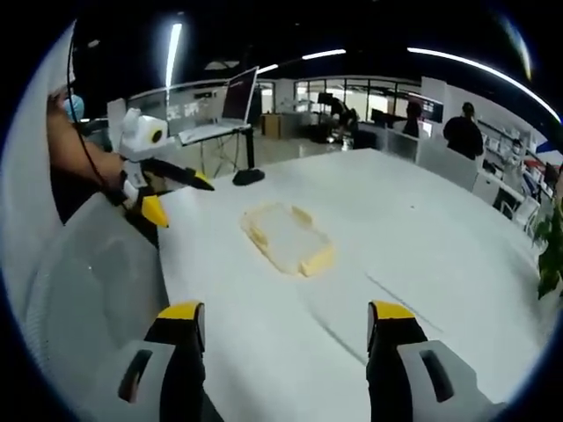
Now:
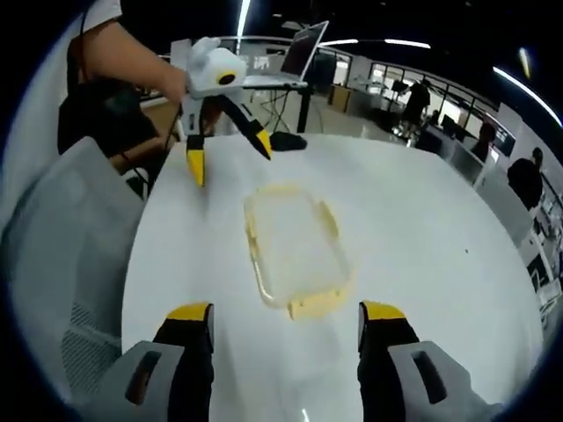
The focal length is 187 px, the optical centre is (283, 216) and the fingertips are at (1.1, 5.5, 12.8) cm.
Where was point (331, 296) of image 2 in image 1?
[323, 256]
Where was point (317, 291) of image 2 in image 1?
[313, 255]
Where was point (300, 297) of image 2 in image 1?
[305, 260]
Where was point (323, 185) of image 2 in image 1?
[289, 197]
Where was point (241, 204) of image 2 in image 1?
[238, 224]
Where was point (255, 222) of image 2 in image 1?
[258, 229]
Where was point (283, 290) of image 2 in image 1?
[291, 261]
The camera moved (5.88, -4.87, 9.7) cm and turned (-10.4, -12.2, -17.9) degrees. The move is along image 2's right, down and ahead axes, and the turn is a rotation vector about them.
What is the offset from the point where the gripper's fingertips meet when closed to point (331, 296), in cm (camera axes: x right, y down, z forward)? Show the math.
In image 1: (323, 256)
Lens distortion: too large to triangulate
Depth ≈ 18.8 cm
Right of the camera ≈ 5.3 cm
Down from the camera ≈ 8.8 cm
From the fingertips = (right, down, depth) - fingertips = (5.3, 8.8, 18.8) - (1.1, 5.5, 12.8) = (4.2, 3.3, 6.0) cm
If I closed now, would that point be between the fingertips? no
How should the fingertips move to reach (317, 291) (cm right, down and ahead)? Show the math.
In image 1: (313, 255)
Lens distortion: small
Corrected for the turn = (313, 255) rotated by (10.4, 12.2, 17.9) degrees = (345, 236)
Shift in y = 236 - 291 = -55 px
Pixels from centre = 236 - 216 = 20 px
Depth = (focal length × move down - pixels from centre × move ahead) / shift = (187 × (-4.87) - 20 × 9.7) / (-55) = (-910.69 - 194) / (-55) = -1104.69 / (-55) = 20.1 cm
Right of the camera ≈ 3.8 cm
Down from the camera ≈ 8.6 cm
From the fingertips = (right, down, depth) - fingertips = (3.8, 8.6, 20.1) - (1.1, 5.5, 12.8) = (2.7, 3.1, 7.3) cm
If I closed now, would that point be between the fingertips? no
